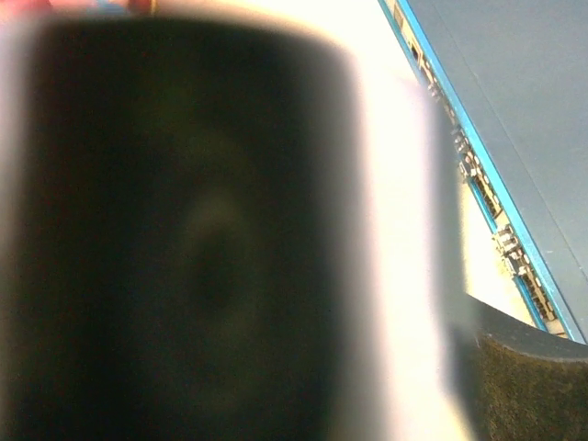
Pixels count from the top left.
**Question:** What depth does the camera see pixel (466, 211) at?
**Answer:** 25.7cm

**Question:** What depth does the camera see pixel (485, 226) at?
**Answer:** 25.2cm

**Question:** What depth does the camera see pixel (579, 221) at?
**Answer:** 20.1cm

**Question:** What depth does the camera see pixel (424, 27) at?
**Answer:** 26.4cm

